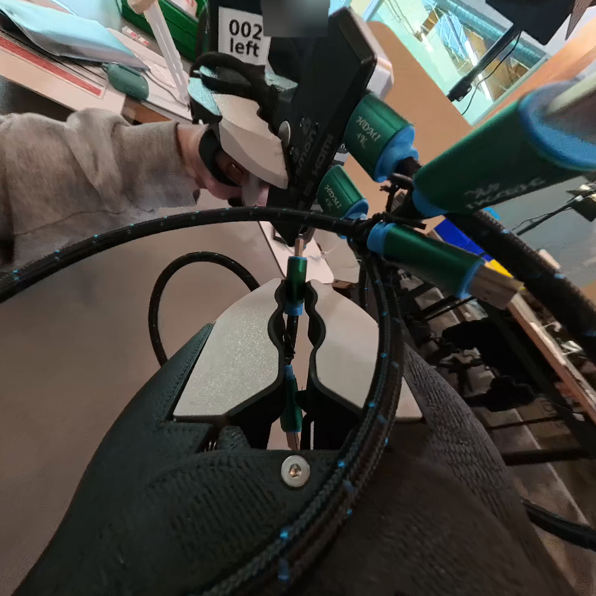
Assess if the point at (520, 142) is at a larger distance from the camera than the point at (90, 198). Answer: nope
How far apart, point to point, are the point at (187, 209) and the point at (219, 172), in m? Answer: approx. 0.313 meters
What's the depth to the point at (219, 172), in m? Answer: approx. 0.172 meters
Judge whether the point at (576, 259) lies more than 1.4 meters away from the camera. Answer: yep
Where along the depth axis is the point at (187, 209), counting from the camera, in m? Answer: approx. 0.442 meters
Length of the straight line joining the point at (90, 198) and the point at (576, 259), in m? Answer: approx. 4.061 meters
What's the extra depth of the point at (30, 58) beyond the point at (439, 185), in m? Answer: approx. 0.281 meters
